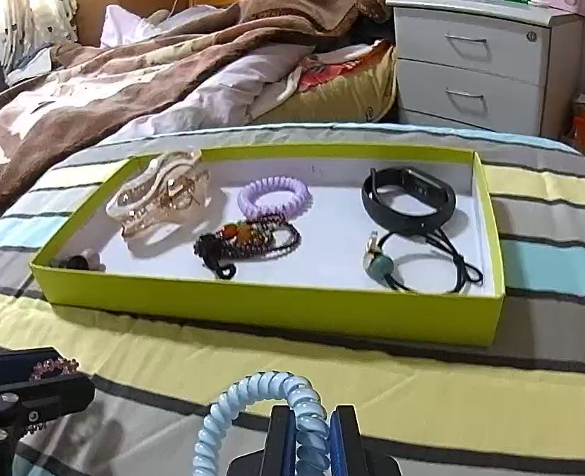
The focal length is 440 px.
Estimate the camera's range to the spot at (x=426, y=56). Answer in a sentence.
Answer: The spot at (x=426, y=56) has a depth from the camera of 37.3 inches.
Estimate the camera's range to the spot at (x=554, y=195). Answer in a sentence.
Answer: The spot at (x=554, y=195) has a depth from the camera of 11.2 inches.
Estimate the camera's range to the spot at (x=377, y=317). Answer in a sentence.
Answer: The spot at (x=377, y=317) has a depth from the camera of 7.5 inches.
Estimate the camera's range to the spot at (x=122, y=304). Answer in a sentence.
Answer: The spot at (x=122, y=304) has a depth from the camera of 9.2 inches.
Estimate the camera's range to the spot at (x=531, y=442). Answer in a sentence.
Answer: The spot at (x=531, y=442) has a depth from the camera of 5.6 inches.
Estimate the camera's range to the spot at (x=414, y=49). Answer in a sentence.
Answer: The spot at (x=414, y=49) has a depth from the camera of 37.9 inches.
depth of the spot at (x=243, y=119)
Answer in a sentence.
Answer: In this image, the depth of the spot at (x=243, y=119) is roughly 32.3 inches.
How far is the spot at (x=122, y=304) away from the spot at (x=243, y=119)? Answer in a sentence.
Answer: The spot at (x=243, y=119) lies at a distance from the spot at (x=122, y=304) of about 25.3 inches.
